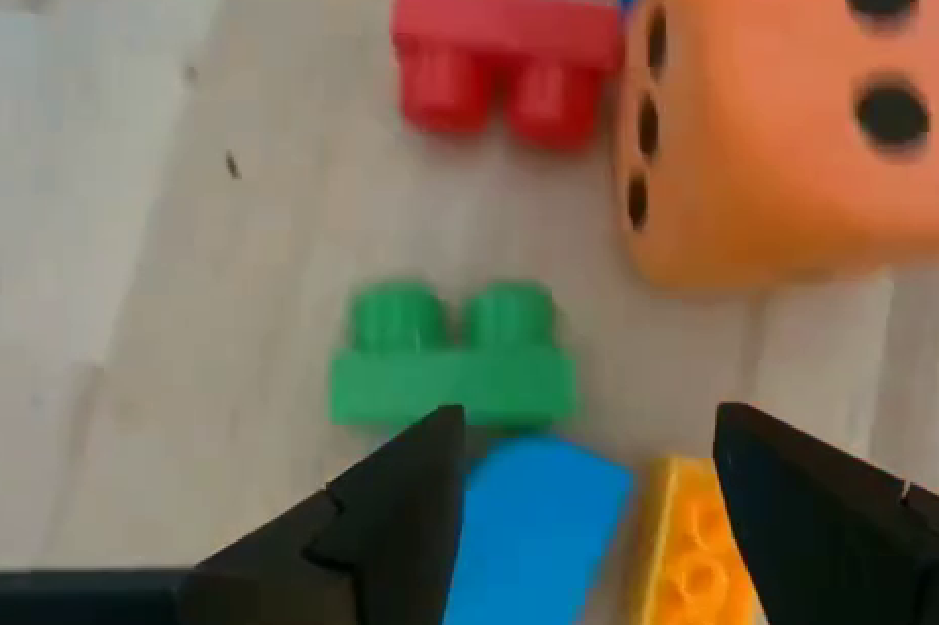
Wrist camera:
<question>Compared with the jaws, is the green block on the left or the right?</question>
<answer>Left.</answer>
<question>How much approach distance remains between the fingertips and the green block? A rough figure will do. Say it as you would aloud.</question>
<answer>Five centimetres.</answer>
